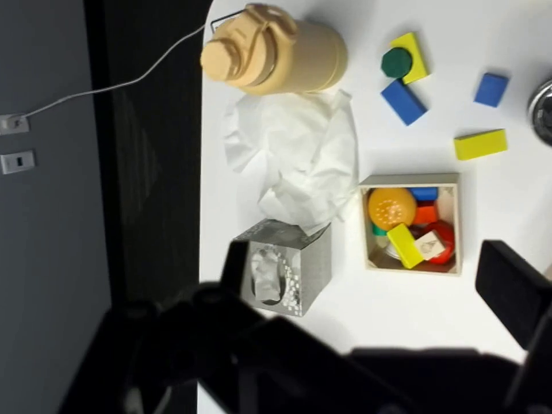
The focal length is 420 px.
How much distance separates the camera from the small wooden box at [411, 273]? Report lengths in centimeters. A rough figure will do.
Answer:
About 59 centimetres.
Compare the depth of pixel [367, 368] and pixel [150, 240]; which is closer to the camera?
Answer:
Pixel [367, 368].
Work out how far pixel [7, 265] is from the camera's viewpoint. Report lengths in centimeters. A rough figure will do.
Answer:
About 152 centimetres.
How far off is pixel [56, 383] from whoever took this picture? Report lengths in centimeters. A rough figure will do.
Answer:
About 179 centimetres.
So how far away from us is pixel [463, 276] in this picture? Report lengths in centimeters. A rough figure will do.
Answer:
About 62 centimetres.
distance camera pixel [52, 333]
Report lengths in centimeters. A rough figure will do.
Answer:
About 174 centimetres.
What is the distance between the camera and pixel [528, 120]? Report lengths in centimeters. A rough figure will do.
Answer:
About 53 centimetres.
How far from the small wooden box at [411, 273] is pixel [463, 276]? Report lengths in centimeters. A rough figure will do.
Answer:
About 9 centimetres.
